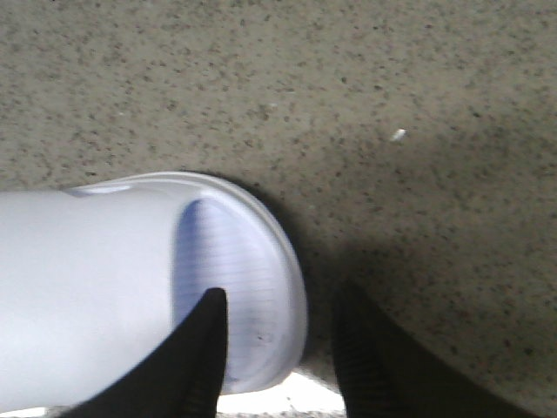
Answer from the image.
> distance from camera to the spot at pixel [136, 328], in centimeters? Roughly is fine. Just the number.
16
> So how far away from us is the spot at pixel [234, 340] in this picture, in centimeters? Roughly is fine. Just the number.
18
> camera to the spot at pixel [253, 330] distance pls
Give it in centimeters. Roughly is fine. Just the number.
17
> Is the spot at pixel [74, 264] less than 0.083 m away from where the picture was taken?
No
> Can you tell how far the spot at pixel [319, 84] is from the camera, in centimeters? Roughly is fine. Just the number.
21
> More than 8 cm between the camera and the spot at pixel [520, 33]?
Yes
